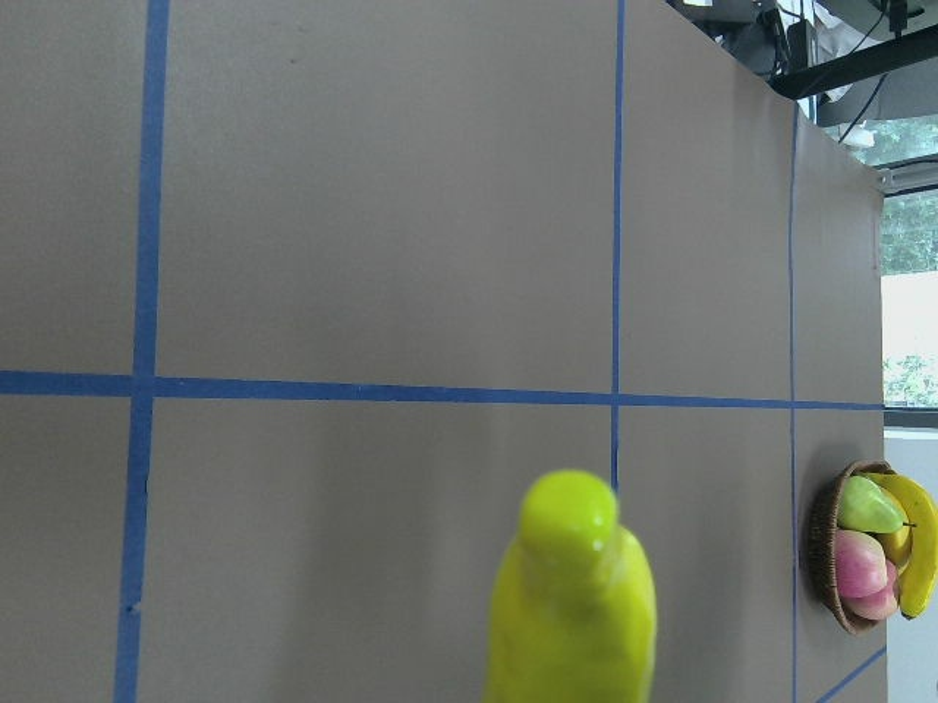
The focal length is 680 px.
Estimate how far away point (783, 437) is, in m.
0.838
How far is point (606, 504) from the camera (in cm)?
10.2
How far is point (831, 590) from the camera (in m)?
0.848
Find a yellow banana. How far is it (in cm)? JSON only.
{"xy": [575, 615], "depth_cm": 10.9}
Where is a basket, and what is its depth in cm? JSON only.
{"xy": [822, 520], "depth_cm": 87.2}
